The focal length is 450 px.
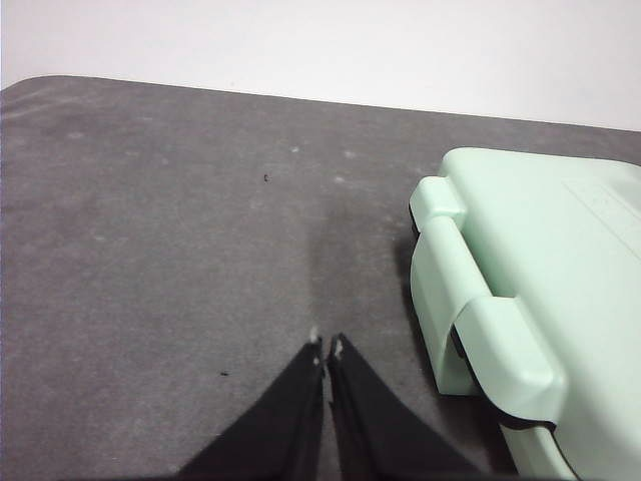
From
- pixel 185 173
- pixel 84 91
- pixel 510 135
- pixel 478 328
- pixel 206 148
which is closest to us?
pixel 478 328

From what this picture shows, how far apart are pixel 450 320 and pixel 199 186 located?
0.28 m

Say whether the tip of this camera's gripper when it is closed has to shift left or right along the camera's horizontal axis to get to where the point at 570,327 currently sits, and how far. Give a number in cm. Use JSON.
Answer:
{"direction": "right", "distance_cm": 9.8}

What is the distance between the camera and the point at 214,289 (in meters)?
0.30

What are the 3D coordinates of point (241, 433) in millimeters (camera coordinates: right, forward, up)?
(-14, 77, -32)

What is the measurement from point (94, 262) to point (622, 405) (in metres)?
0.31

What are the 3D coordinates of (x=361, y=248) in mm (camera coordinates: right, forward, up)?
(27, 366, -6)

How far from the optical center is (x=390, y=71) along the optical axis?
661 mm

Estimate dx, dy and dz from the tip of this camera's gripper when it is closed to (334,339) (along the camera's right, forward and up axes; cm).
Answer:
(0.3, 15.6, -3.1)

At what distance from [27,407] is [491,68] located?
2.211 feet

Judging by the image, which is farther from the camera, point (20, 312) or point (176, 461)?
point (20, 312)

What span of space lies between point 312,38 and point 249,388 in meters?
0.53

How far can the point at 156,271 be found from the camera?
31.4 cm

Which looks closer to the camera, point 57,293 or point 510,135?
point 57,293

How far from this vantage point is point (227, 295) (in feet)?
0.99

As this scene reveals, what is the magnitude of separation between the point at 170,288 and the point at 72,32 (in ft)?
1.62

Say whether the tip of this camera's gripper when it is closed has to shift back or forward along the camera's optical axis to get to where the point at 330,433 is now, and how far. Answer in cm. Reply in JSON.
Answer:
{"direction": "forward", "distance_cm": 10.5}

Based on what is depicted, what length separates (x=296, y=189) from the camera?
437 mm

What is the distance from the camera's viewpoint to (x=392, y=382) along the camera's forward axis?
257mm

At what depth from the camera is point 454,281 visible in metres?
0.23

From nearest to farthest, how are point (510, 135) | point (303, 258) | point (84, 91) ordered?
point (303, 258) < point (84, 91) < point (510, 135)

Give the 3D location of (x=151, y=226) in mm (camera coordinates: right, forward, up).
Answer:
(-138, 358, 11)

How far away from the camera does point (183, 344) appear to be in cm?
26.3

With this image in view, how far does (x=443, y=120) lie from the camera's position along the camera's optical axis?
67.3 centimetres

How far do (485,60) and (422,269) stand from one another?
497mm

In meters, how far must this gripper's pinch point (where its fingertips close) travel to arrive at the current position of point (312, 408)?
0.03
